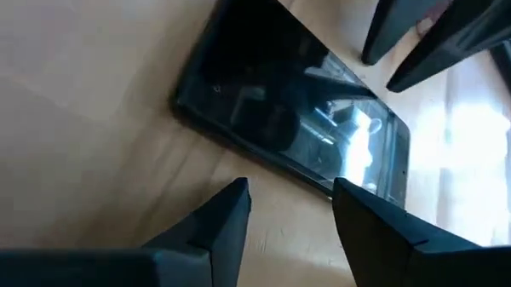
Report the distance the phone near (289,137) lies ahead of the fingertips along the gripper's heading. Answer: 1.4 centimeters
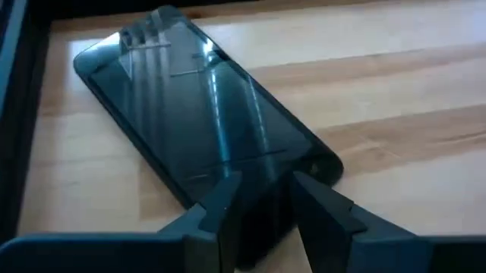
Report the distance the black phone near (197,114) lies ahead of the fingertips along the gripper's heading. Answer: 3.4 centimeters
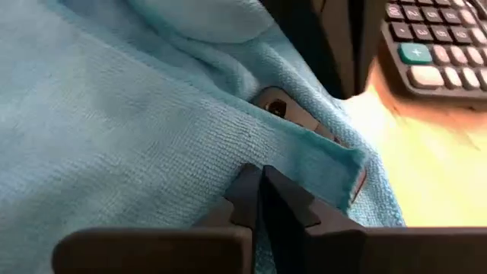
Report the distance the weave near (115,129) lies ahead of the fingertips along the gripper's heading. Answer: 1.3 centimeters
